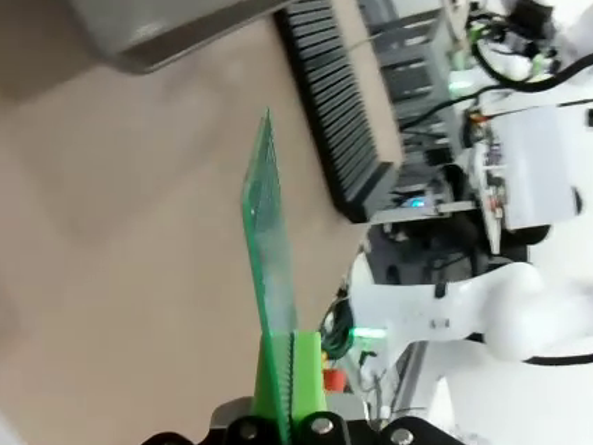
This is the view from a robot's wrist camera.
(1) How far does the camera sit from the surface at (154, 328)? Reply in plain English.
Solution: It's 51.3 centimetres away.
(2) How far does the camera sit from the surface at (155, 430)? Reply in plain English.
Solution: It's 48.4 centimetres away.
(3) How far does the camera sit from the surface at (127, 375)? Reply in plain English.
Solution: It's 45.6 centimetres away.
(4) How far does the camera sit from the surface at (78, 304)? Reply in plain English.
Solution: It's 40.7 centimetres away.
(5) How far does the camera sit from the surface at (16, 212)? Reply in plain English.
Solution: It's 34.9 centimetres away.
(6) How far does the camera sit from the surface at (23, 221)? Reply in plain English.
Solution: It's 35.6 centimetres away.
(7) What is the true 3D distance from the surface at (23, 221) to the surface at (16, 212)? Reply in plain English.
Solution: roughly 1.0 centimetres
